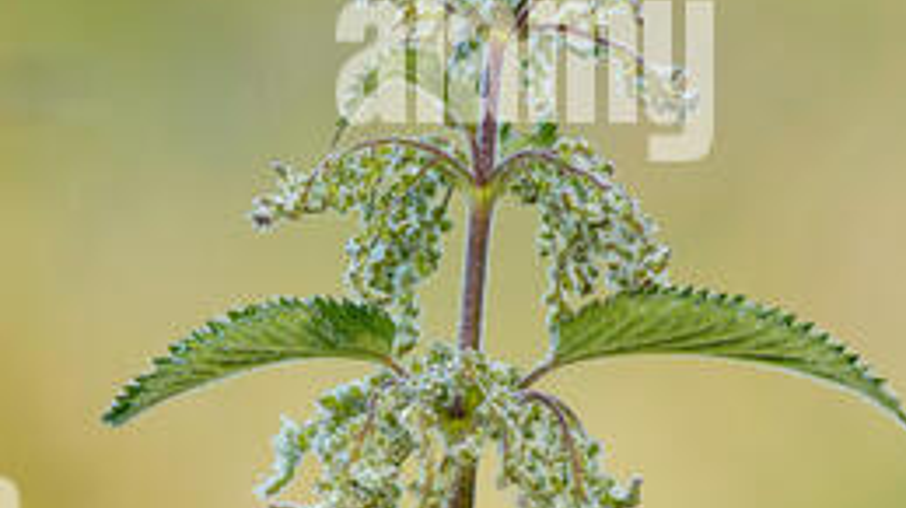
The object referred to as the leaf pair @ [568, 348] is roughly 10.5 centimetres long.
